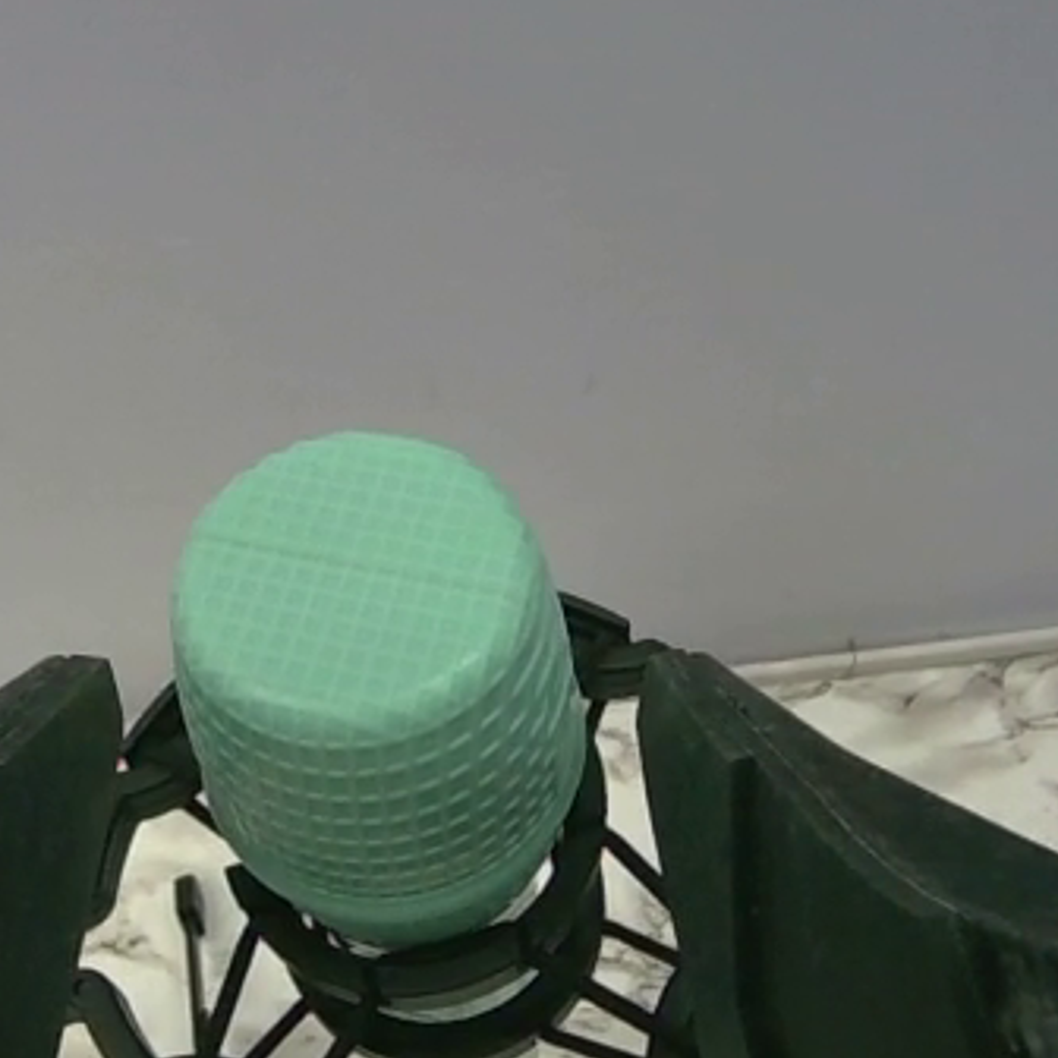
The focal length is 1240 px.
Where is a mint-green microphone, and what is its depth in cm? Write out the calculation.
Location: (376, 706)
Edge pixels: (191, 735), (564, 642)
Apparent size = sqrt((564 - 191)^2 + (735 - 642)^2) = 384 px
True size: about 3.7 cm
Depth = focal length * true size / apparent size = 1240 * 3.7 / 384 = 11.9 cm
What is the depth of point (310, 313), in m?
0.329
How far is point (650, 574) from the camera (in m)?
0.448
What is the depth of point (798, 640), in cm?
49.3
